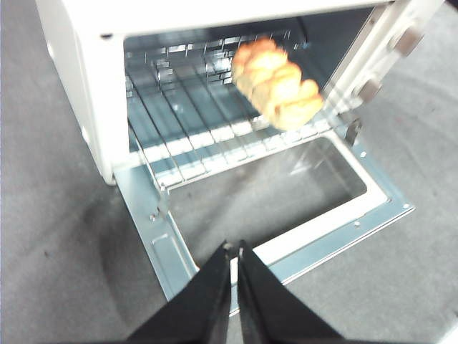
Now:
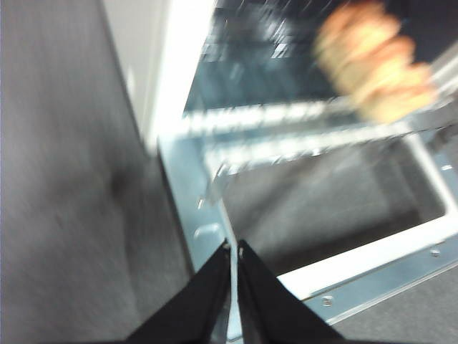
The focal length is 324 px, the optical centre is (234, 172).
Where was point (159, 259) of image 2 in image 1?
[132, 270]
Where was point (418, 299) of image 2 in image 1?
[357, 266]
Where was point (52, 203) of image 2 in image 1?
[39, 242]
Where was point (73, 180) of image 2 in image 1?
[53, 221]
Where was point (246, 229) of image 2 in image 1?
[200, 235]
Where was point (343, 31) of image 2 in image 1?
[246, 65]
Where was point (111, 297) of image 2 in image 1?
[96, 305]
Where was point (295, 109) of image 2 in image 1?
[223, 130]
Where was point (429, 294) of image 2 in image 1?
[367, 260]
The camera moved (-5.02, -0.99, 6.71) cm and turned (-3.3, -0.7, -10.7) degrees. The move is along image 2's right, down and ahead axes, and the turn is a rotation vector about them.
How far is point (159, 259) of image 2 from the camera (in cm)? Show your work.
In image 1: (132, 270)
Lens distortion: small
Without the rotation = (132, 270) rotated by (3.3, 0.7, 10.7) degrees = (123, 230)
Shift in x = 123 - 159 = -36 px
Pixels from centre = 123 - 234 = -111 px
Depth = (focal length * move right - pixels from centre * move ahead) / shift = (324 * (-5.02) - (-111) * 6.71) / (-36) = (-1626.48 - (-744.81)) / (-36) = -881.67 / (-36) = 24.5 cm
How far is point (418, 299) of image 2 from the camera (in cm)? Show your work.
In image 1: (357, 266)
Lens distortion: small
Without the rotation = (357, 266) rotated by (3.3, 0.7, 10.7) degrees = (342, 268)
Shift in x = 342 - 418 = -76 px
Pixels from centre = 342 - 234 = 108 px
Depth = (focal length * move right - pixels from centre * move ahead) / shift = (324 * (-5.02) - 108 * 6.71) / (-76) = (-1626.48 - 724.68) / (-76) = -2351.16 / (-76) = 30.9 cm
